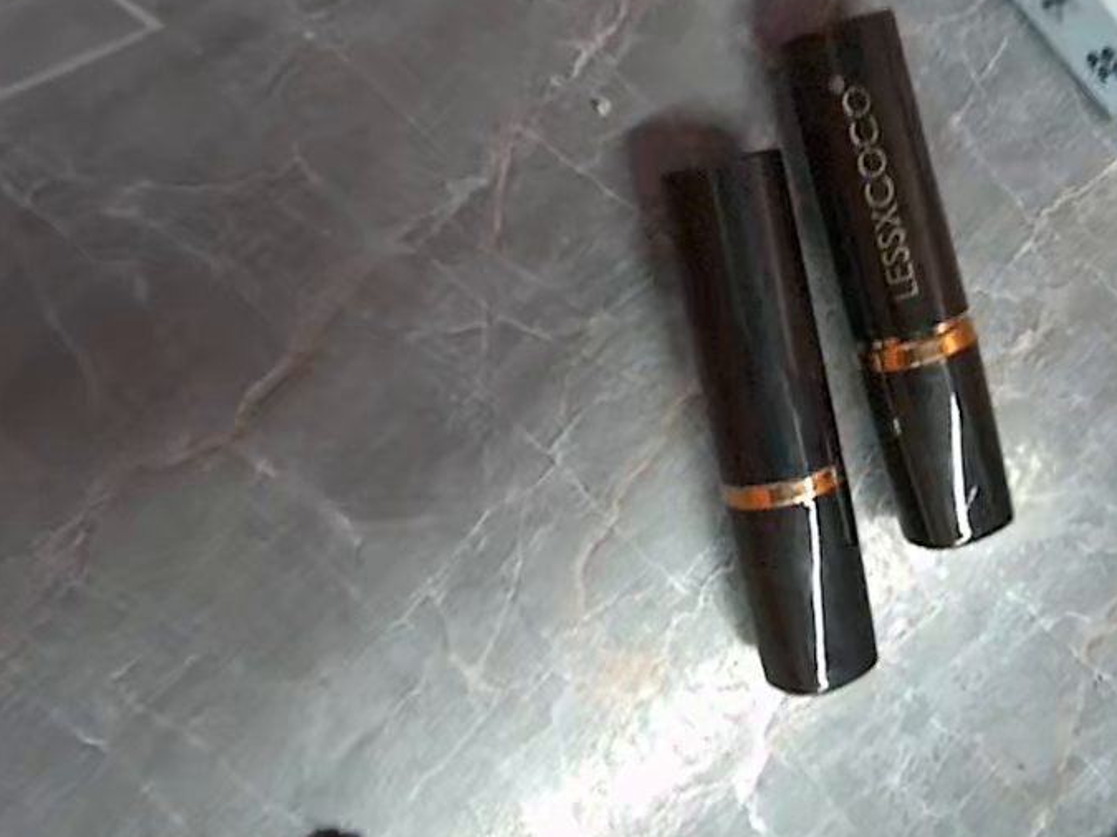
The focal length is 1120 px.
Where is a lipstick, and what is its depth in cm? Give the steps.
Pixel: (843, 70)
Endpoints: (833, 25), (968, 542)
Apparent size = √((968 − 833)² + (542 − 25)²) = 534 px
Physical size ≈ 7.9 cm
Depth = focal length × physical size / apparent size = 1120 × 7.9 / 534 = 16.6 cm
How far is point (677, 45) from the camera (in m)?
0.18
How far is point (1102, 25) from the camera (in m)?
0.18
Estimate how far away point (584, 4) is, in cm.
17.9
